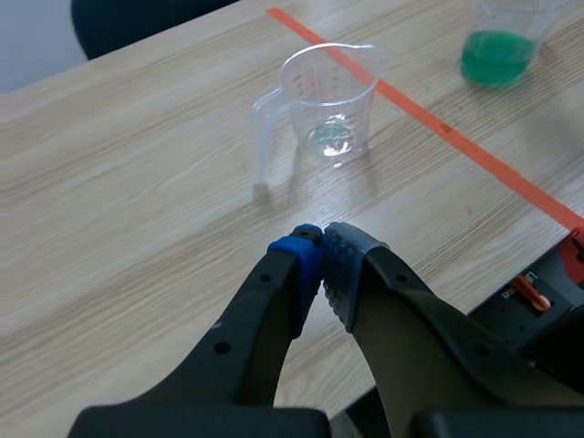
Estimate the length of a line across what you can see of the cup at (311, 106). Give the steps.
True span: about 11.2 cm
Edge pixels: (250, 120), (373, 93)
Span in the image = sqrt((373 - 250)^2 + (120 - 93)^2) = 126 px
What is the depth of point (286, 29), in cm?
54.2
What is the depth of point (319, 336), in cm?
28.0
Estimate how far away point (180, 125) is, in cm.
43.8
